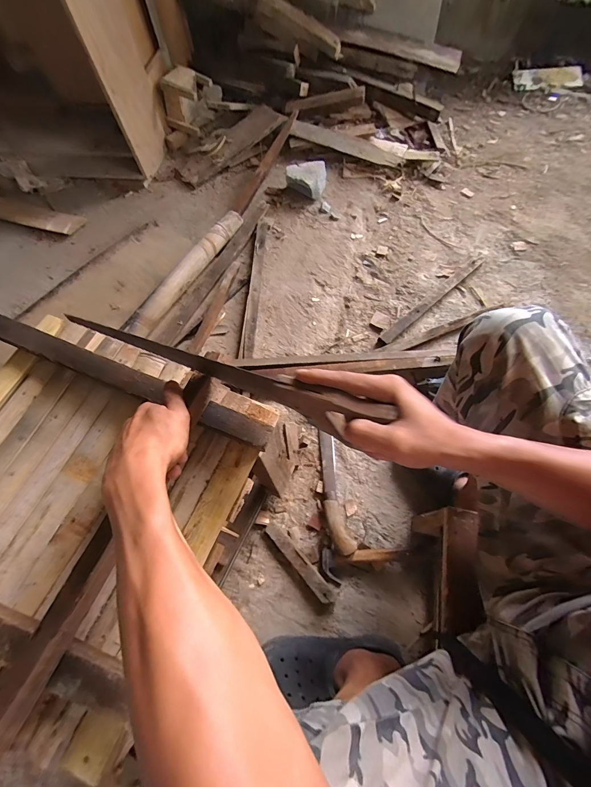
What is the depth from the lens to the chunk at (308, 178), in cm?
112.1
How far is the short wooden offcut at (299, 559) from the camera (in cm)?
71.1
